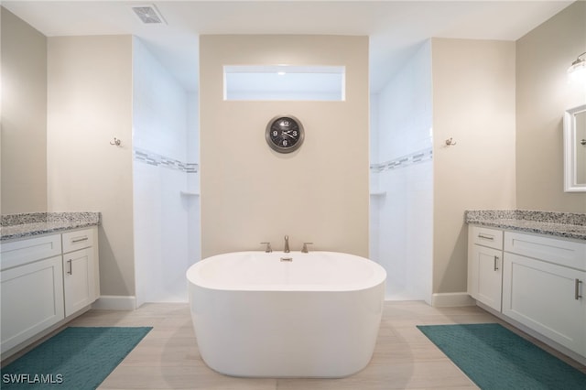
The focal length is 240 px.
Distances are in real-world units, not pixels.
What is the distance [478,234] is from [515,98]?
4.92ft

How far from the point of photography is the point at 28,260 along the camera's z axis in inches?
68.7

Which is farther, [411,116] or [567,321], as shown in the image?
[411,116]

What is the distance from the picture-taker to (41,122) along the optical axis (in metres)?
2.33

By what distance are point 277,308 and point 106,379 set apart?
3.94 feet

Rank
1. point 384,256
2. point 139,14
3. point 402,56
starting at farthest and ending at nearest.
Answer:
point 384,256 > point 402,56 > point 139,14

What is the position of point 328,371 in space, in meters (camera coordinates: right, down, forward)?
(0.22, 1.09, 1.48)

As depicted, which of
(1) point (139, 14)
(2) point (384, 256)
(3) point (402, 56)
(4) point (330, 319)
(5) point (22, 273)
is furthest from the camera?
(2) point (384, 256)

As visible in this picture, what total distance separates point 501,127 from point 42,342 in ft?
15.1

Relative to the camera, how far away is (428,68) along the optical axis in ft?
8.26

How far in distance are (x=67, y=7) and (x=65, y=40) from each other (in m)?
0.50

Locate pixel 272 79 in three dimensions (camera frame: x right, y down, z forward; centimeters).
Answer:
(-28, -157, 325)

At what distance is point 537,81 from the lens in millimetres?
2299

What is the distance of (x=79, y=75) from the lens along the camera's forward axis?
2.40 metres

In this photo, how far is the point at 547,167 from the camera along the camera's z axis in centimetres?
222

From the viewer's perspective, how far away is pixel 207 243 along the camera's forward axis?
240 cm

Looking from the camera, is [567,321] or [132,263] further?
[132,263]

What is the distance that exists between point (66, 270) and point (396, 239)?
141 inches

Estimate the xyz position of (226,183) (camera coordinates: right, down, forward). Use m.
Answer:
(-0.67, -0.11, 2.40)

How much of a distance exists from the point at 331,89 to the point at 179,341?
3499 mm

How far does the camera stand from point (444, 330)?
2.04 metres

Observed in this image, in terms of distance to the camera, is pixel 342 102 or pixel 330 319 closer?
pixel 330 319

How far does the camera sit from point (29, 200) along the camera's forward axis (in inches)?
87.0
